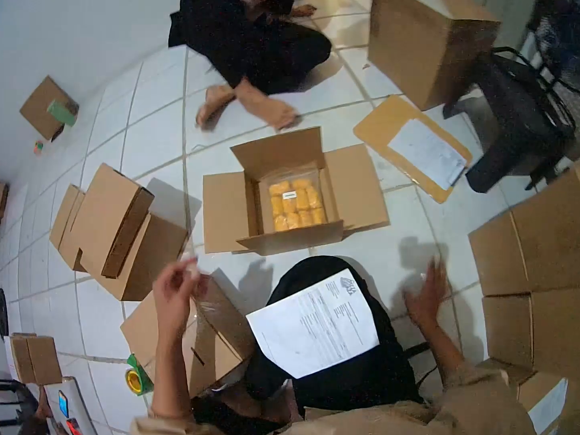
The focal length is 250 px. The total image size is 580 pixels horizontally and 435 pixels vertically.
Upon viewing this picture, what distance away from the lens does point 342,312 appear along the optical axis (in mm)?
381

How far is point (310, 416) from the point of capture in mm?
328

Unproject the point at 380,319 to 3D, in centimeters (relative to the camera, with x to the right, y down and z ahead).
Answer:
(18.9, 21.2, 45.9)

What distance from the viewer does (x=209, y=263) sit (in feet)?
1.98

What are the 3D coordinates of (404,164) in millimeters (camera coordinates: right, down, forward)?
(314, -148, 619)

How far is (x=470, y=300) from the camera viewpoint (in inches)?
18.40

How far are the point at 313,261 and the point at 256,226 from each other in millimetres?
194

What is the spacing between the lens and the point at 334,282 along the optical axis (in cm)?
40.6

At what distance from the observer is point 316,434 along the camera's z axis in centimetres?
22.1

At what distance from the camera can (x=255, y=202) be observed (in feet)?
2.08

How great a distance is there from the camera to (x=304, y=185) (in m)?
0.60

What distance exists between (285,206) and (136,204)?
343 millimetres

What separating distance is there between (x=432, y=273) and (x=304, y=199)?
1.121 feet

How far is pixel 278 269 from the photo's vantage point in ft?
1.92

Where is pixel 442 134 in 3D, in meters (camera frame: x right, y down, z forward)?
(0.459, -0.254, 0.611)

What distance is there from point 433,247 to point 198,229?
622mm
